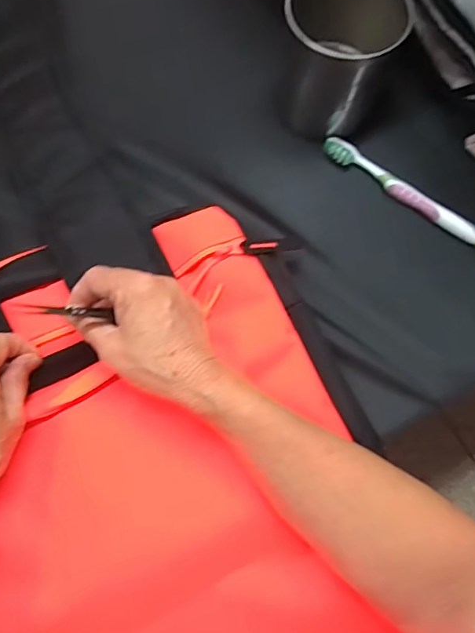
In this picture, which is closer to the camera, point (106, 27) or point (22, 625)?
point (22, 625)

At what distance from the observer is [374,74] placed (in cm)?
41.1

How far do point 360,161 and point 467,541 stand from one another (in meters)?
0.335

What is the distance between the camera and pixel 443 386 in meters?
0.374

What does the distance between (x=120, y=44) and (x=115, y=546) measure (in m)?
0.455

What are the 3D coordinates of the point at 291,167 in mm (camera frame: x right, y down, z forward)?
(52, -142, 441)

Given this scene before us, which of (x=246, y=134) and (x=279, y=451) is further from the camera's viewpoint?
(x=246, y=134)

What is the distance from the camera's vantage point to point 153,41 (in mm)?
451

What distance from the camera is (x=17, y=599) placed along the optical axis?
10.93 inches

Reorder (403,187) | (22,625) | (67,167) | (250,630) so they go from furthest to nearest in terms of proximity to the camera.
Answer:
(403,187), (67,167), (250,630), (22,625)

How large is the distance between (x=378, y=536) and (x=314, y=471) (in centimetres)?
5.4

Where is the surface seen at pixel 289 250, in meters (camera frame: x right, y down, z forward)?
(0.046, -0.058, 0.404)

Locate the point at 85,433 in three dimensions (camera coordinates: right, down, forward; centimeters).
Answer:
(-12.0, 9.2, 33.2)

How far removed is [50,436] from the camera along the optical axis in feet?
1.067

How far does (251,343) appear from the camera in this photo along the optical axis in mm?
342

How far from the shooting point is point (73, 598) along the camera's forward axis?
290mm

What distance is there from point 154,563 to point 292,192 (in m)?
0.345

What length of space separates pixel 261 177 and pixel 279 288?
133mm

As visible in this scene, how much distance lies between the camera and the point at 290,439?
283mm

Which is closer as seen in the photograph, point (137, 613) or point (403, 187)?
point (137, 613)

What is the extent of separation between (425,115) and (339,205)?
13.7 cm

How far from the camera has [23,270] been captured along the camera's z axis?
0.352 m

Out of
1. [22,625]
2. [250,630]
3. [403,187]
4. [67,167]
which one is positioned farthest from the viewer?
[403,187]
